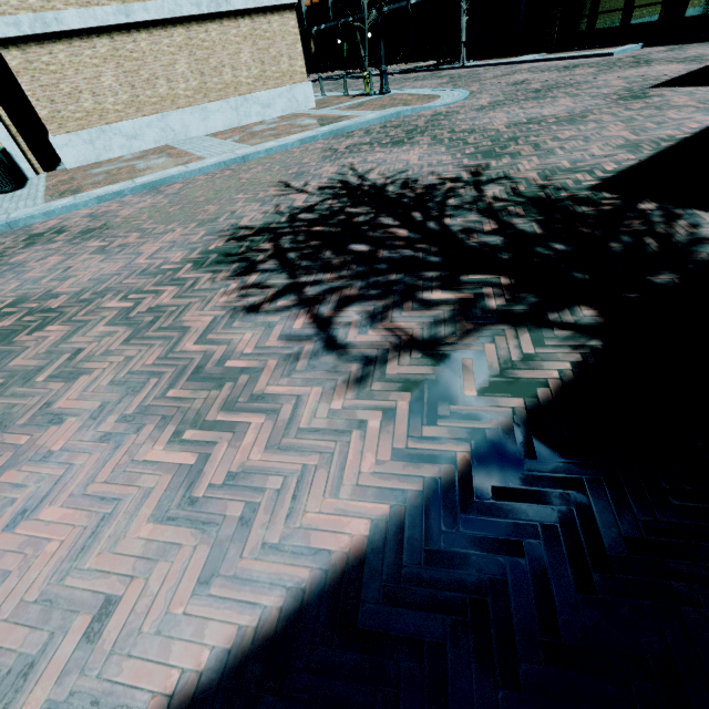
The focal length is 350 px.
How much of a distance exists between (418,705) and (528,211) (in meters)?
4.61

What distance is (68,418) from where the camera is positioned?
2.63m

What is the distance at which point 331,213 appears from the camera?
16.9 ft

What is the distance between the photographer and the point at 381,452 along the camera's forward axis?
6.66ft

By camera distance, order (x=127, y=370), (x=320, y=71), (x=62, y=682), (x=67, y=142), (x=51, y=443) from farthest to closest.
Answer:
(x=320, y=71)
(x=67, y=142)
(x=127, y=370)
(x=51, y=443)
(x=62, y=682)

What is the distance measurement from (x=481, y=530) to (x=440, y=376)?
40.2 inches

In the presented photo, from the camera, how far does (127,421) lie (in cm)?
251

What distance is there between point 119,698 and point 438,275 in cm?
340

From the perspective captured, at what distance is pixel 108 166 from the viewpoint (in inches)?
416

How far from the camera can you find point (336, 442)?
213 cm

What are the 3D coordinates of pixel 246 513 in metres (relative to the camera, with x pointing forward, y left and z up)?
(1.87, 0.57, -0.84)

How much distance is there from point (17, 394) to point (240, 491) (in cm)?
240

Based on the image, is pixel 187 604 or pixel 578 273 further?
pixel 578 273

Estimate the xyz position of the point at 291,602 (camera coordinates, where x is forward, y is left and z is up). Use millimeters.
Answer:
(1537, 271, -1074)

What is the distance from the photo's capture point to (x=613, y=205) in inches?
159

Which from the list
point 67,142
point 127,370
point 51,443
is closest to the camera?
point 51,443

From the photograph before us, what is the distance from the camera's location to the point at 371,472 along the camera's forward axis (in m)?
1.95

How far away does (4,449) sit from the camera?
248 centimetres

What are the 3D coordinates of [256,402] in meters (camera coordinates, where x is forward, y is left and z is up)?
(2.47, 0.68, -0.34)

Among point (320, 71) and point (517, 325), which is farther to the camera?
point (320, 71)

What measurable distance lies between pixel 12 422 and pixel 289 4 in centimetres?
1645

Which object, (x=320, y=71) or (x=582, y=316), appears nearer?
(x=582, y=316)

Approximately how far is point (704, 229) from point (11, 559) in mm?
5794
